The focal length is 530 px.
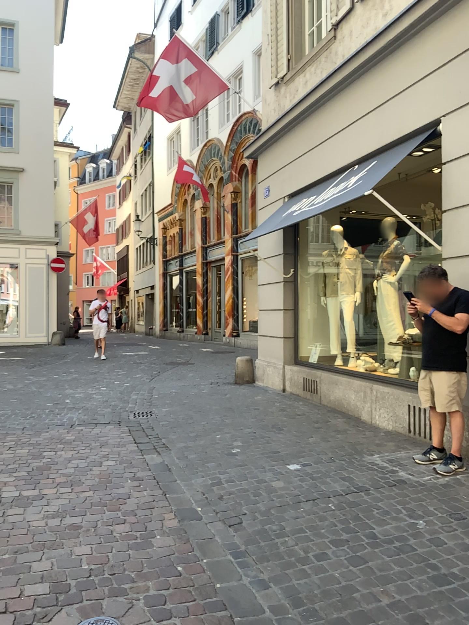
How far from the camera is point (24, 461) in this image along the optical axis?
430 cm

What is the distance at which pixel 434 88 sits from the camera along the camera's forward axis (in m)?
4.54

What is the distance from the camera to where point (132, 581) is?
2.47m

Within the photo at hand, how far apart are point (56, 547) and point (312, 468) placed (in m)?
2.00

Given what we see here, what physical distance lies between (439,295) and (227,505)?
85.8 inches

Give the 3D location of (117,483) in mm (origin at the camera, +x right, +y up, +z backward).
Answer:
(-852, -1246, -3787)

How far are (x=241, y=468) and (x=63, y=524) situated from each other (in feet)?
4.89

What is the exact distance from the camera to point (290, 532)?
9.82 ft

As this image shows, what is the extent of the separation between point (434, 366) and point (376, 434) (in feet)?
4.38

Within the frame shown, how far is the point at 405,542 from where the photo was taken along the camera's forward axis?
2.83m

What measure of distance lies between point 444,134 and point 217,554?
12.1ft

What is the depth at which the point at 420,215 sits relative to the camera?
454cm

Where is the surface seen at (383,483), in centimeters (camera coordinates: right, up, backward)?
(104, -121, -369)

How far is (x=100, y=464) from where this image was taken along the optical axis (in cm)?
424

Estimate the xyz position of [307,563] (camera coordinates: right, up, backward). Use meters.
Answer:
(0.36, -1.27, -2.64)

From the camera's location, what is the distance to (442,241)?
4426mm

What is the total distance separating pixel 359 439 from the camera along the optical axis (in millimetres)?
4824
